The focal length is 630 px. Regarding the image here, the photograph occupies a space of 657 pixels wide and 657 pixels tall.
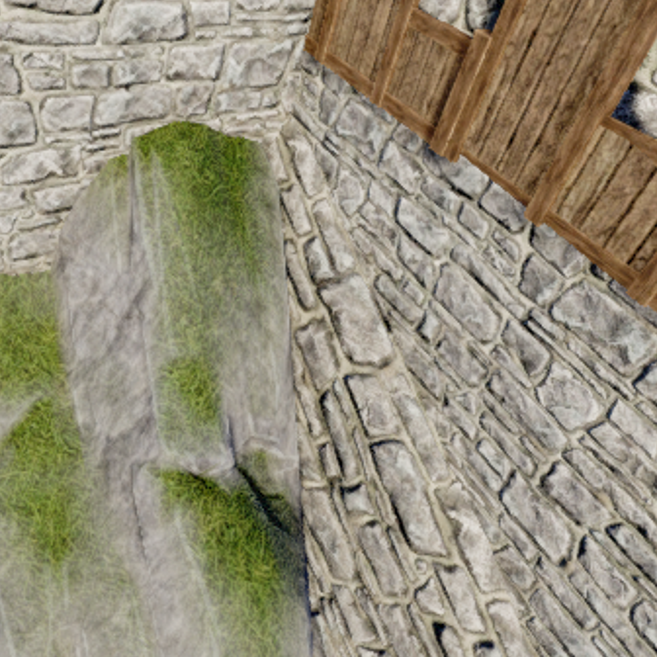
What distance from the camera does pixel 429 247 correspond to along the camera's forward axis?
251 inches

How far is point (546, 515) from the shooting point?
628 centimetres

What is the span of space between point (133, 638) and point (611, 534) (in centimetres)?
449

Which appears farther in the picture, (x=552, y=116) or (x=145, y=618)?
(x=145, y=618)

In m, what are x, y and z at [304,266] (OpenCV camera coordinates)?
(-0.34, -0.78, 7.70)

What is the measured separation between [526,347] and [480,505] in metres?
1.92

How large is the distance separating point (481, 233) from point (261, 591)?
161 inches

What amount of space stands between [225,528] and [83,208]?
3687 millimetres

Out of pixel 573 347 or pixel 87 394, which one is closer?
pixel 573 347

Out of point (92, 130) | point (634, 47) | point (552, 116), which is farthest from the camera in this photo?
point (92, 130)

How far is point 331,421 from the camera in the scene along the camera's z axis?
7958 millimetres

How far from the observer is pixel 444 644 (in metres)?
7.49

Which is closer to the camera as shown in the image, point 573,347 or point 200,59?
point 573,347

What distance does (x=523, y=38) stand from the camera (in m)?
4.89

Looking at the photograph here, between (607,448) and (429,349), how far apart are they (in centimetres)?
182

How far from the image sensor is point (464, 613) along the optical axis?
723 cm

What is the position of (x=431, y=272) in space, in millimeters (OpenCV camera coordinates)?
(961, -593, 6460)

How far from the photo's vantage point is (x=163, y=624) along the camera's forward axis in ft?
21.5

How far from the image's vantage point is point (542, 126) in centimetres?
503

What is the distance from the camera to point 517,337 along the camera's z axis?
5.89 m

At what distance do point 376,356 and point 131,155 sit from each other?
3.52m

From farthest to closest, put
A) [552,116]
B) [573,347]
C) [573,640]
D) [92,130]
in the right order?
[573,640] → [92,130] → [573,347] → [552,116]

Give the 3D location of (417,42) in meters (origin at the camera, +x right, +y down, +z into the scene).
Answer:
(0.81, -2.65, 5.66)
